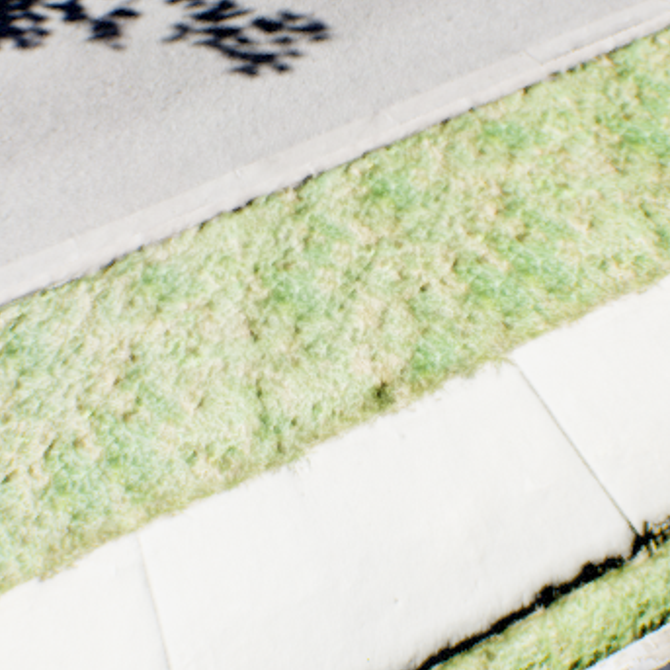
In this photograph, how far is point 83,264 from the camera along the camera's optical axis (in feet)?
14.5

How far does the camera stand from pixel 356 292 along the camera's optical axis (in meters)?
3.95

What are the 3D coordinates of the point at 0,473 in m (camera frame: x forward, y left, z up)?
(3.62, 1.92, -0.79)

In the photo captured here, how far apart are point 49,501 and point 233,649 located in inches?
52.6

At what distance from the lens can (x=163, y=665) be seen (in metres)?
2.97

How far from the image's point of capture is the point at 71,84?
584 centimetres

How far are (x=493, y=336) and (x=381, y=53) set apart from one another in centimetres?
312

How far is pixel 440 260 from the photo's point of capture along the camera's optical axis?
398 cm

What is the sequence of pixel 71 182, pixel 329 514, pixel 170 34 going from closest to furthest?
pixel 329 514 → pixel 71 182 → pixel 170 34

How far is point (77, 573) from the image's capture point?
10.7ft

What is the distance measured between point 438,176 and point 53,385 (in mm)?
2903

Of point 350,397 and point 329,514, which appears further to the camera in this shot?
point 350,397

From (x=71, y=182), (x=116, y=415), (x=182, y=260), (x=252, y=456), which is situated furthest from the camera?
(x=71, y=182)

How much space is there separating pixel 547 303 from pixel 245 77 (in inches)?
137

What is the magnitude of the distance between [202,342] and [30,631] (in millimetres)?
1744

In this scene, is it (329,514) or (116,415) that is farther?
(116,415)

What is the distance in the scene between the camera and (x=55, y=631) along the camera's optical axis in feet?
10.2

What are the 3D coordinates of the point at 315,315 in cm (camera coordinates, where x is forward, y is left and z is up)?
(389, 12, 13)

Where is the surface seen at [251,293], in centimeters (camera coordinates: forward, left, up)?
(406, 55, 27)

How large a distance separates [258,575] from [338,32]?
15.6ft

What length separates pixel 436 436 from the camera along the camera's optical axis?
3371 millimetres

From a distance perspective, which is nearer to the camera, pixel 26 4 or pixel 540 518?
pixel 540 518

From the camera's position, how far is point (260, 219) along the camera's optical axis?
4.40m
